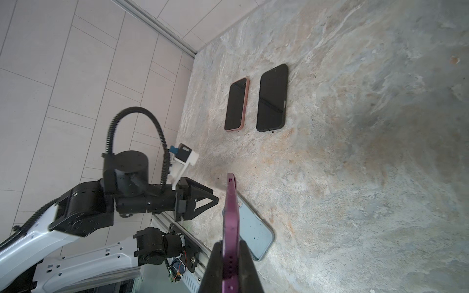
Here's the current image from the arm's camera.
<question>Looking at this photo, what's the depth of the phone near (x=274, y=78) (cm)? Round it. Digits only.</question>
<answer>40</answer>
